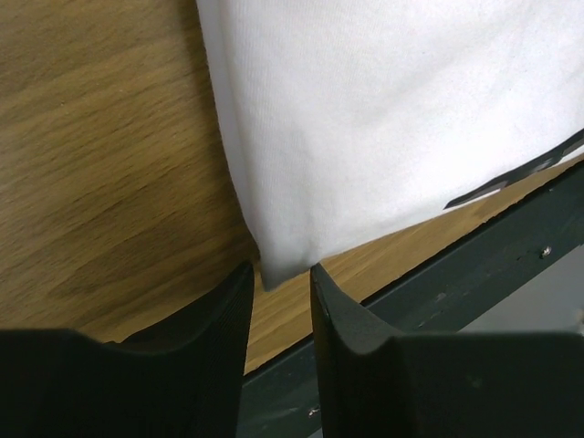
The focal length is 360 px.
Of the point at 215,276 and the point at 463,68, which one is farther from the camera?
the point at 215,276

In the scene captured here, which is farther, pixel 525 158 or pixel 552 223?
pixel 552 223

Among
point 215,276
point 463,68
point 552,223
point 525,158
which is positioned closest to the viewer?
point 463,68

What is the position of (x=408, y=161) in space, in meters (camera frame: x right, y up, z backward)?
(0.043, 0.023, -0.134)

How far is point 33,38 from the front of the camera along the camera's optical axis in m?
0.08

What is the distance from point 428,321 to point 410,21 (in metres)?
0.24

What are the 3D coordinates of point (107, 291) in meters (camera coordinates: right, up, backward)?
(-0.066, -0.024, -0.124)

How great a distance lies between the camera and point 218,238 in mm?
135

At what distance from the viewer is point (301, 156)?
11.1 cm

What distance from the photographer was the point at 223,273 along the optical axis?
146 millimetres

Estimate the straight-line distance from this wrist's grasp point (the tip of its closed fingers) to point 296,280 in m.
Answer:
0.03

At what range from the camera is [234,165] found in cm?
11.3

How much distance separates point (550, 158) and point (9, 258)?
0.23m

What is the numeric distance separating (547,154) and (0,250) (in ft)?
0.74

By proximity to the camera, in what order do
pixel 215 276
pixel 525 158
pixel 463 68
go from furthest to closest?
pixel 525 158 → pixel 215 276 → pixel 463 68

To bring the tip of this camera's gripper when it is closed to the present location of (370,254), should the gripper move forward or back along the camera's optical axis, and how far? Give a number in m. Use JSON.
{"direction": "forward", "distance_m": 0.041}

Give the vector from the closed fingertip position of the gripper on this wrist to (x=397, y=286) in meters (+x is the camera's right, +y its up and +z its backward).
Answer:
(0.072, -0.021, -0.078)

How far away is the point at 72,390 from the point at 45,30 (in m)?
0.08

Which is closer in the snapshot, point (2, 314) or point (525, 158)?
point (2, 314)

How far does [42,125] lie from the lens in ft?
0.29

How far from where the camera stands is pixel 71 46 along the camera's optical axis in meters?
0.08

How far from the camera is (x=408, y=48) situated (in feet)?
0.34

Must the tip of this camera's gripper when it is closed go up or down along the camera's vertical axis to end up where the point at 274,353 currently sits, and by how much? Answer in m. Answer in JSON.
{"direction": "down", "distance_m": 0.054}

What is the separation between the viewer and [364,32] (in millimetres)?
94

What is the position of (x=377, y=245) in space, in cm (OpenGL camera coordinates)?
(4.4, -1.2, -18.9)

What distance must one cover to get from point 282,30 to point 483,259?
241mm
